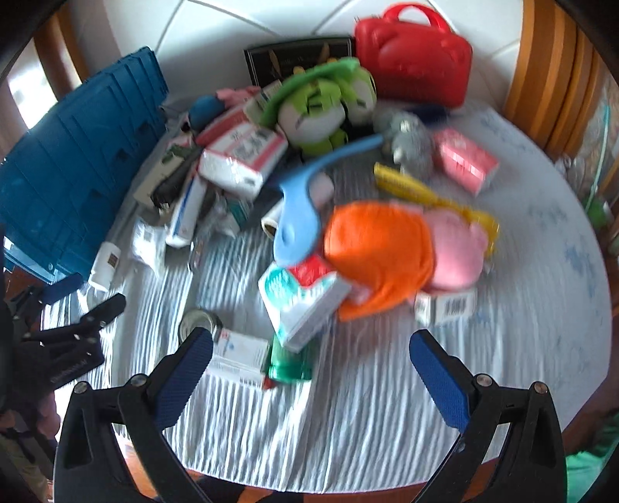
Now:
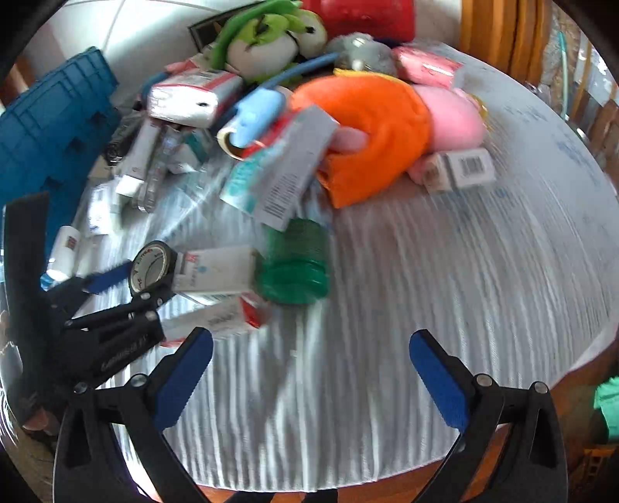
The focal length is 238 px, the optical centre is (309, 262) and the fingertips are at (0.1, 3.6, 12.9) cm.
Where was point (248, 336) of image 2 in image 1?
[264, 391]
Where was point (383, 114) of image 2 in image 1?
[392, 269]
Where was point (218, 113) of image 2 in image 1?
[263, 188]
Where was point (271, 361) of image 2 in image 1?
[275, 411]
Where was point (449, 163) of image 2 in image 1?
[436, 305]
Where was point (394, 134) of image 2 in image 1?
[395, 287]
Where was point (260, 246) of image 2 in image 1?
[275, 346]
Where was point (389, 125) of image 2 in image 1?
[393, 280]
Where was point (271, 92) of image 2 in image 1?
[311, 211]
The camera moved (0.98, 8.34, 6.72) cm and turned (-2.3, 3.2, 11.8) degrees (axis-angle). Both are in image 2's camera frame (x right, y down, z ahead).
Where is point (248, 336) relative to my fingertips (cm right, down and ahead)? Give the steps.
Same point in image 1: (264, 391)
Lens distortion: too large to triangulate
Depth by eye ≈ 15.3 cm
Right of the camera ≈ -4.1 cm
Down from the camera ≈ 5.0 cm
Offset = (right, down, depth) − fingertips = (-4.1, 5.0, 15.3) − (0.1, 3.6, 12.9) = (-4.2, 1.4, 2.4) cm
Between the fingers? no
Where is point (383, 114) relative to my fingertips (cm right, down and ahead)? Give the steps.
Same point in image 1: (392, 269)
Lens distortion: too large to triangulate
Depth by eye ≈ 12.9 cm
Right of the camera ≈ 4.9 cm
Down from the camera ≈ -9.7 cm
Offset = (right, down, depth) − fingertips = (4.9, -9.7, 12.9) − (0.1, 3.6, 12.9) = (4.8, -13.3, 0.0) cm
Between the fingers? no
